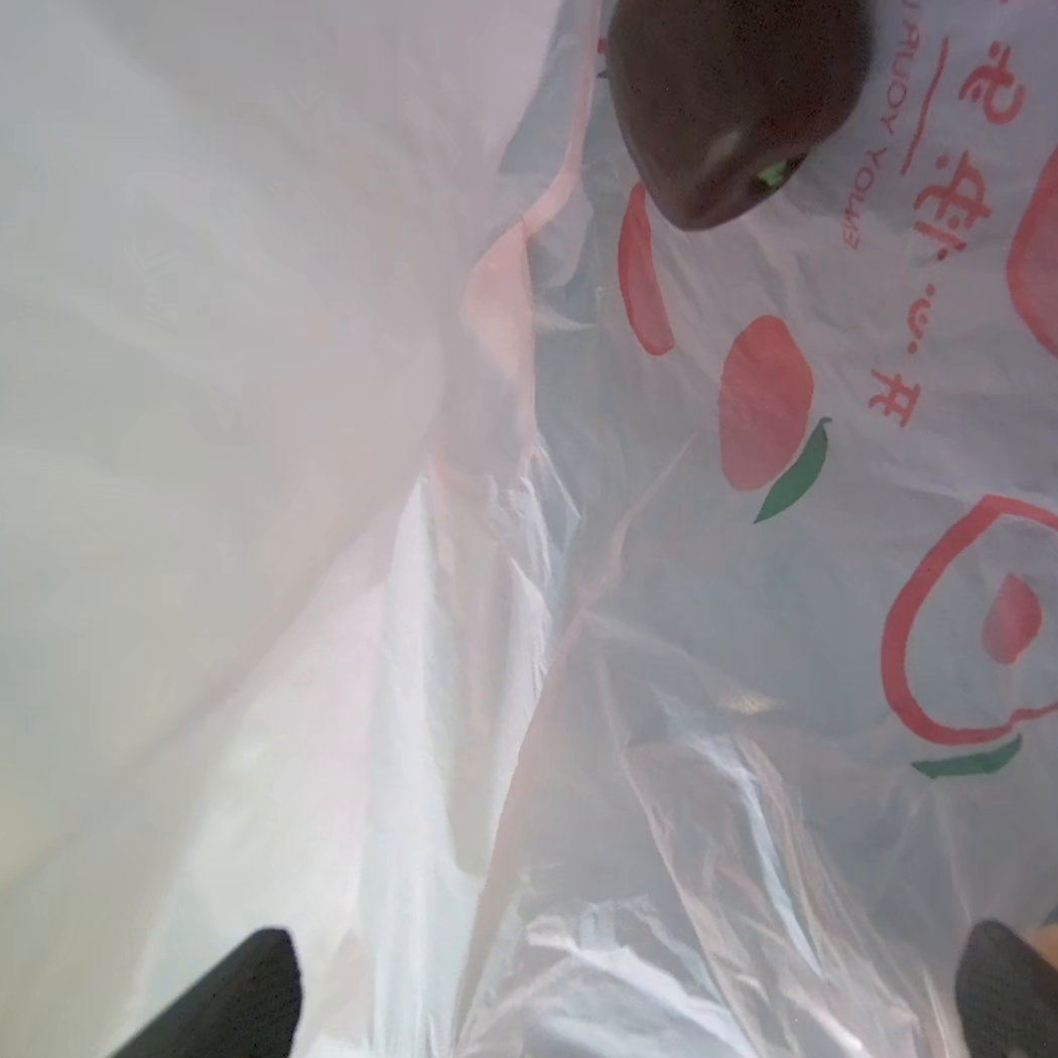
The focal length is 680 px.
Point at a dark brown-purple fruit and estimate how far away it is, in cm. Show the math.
Pixel: (737, 99)
Endpoints: (615, 112), (850, 112)
Size in pixels = 850 - 615 = 235 px
Real size: about 6.0 cm
Distance = focal length * real size / size in pixels = 680 * 6.0 / 235 = 17.4 cm
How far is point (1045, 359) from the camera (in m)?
0.15
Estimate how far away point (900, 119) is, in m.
0.17
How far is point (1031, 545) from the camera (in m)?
0.17
